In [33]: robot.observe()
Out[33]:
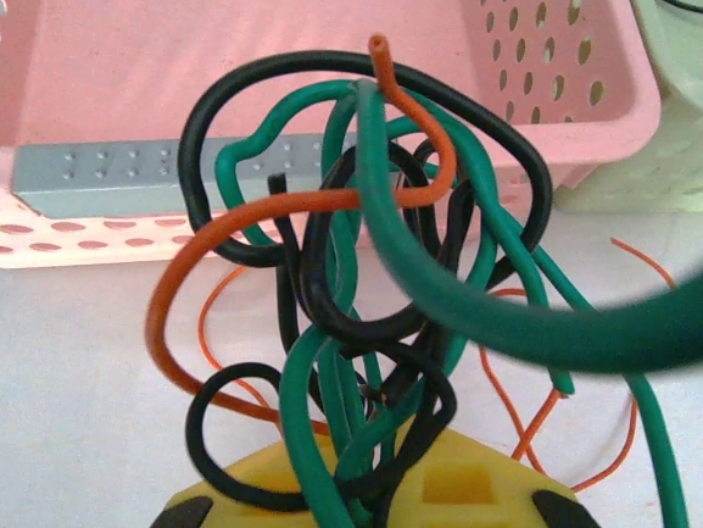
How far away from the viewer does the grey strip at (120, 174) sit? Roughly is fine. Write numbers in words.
Ten centimetres.
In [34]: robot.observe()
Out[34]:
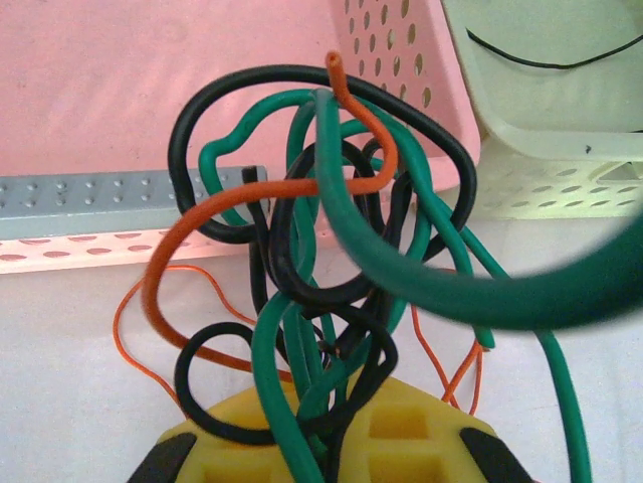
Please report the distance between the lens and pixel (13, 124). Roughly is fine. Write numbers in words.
Eighteen centimetres.
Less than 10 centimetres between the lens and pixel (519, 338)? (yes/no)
No.
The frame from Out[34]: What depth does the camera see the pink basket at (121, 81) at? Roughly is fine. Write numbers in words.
Twenty centimetres.
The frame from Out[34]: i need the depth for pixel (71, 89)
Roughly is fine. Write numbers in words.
Twenty centimetres.
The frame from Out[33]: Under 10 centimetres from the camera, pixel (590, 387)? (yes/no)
No.
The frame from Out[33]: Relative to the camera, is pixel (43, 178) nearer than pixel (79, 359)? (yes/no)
Yes.
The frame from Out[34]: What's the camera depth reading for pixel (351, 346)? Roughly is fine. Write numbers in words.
Six centimetres.
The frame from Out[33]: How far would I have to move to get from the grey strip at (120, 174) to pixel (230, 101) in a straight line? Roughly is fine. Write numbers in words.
Eleven centimetres.
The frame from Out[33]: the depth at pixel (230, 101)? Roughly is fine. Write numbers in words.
Twenty centimetres.
